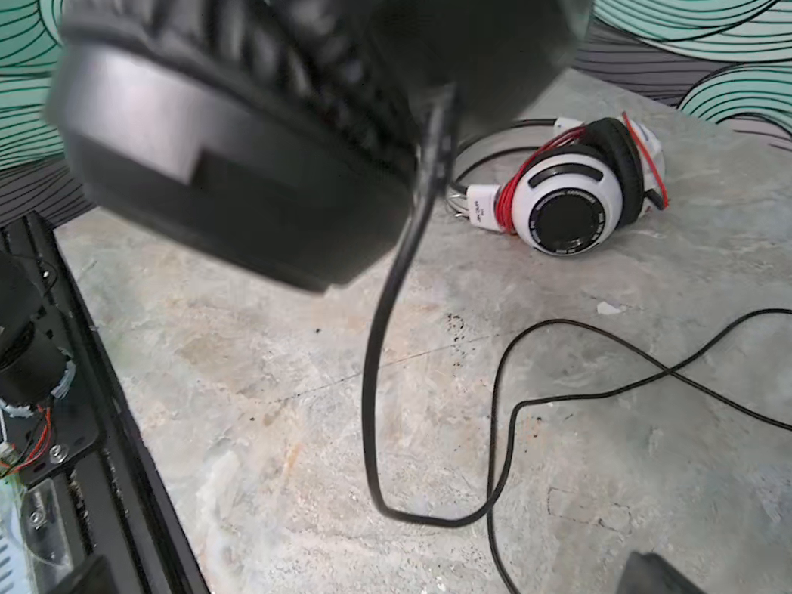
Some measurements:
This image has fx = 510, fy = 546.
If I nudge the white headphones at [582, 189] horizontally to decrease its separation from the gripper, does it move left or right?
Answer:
left
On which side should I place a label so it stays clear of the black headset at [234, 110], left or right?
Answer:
right
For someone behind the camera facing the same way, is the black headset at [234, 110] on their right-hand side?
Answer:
no
